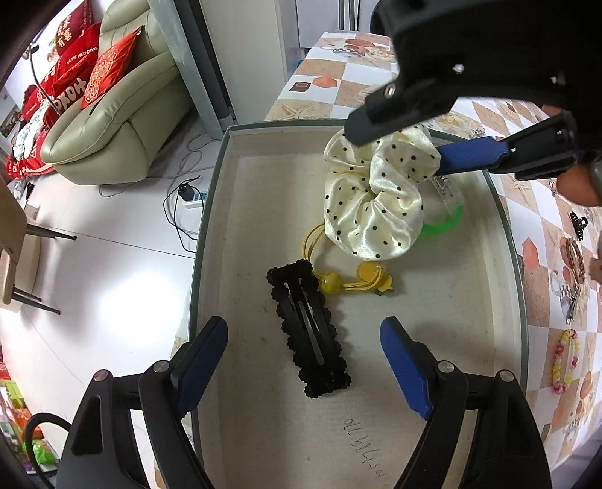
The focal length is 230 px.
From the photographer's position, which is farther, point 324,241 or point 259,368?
point 324,241

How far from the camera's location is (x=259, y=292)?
0.146 m

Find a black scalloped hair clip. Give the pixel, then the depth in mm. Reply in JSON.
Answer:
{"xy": [309, 334], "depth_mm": 128}

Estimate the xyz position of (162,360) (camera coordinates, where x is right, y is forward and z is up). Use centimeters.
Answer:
(-5.5, 7.1, -4.0)

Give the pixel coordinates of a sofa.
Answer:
[116, 124]

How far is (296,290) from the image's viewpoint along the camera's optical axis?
133 mm

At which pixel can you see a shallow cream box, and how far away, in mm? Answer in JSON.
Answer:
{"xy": [240, 210], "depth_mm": 167}

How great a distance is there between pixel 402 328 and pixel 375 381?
52 mm

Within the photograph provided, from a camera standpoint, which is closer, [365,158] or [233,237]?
[365,158]

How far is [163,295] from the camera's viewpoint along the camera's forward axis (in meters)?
0.733

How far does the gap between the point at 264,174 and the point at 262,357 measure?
13.6 cm

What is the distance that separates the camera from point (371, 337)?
0.132 meters

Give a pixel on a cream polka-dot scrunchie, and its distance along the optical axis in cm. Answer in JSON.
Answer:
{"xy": [372, 207], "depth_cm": 12.8}

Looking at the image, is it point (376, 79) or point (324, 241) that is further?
point (376, 79)

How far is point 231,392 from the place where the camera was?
0.404 feet

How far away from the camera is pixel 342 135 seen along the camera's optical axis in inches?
5.18

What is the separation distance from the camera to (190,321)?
0.362ft

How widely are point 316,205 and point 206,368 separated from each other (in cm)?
12.8

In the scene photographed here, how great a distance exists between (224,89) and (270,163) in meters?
0.910

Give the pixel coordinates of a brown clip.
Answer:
[575, 256]

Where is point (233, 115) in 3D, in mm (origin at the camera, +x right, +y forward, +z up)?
(-329, 903, 663)

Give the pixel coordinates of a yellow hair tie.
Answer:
(330,283)

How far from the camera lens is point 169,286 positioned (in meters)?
0.743
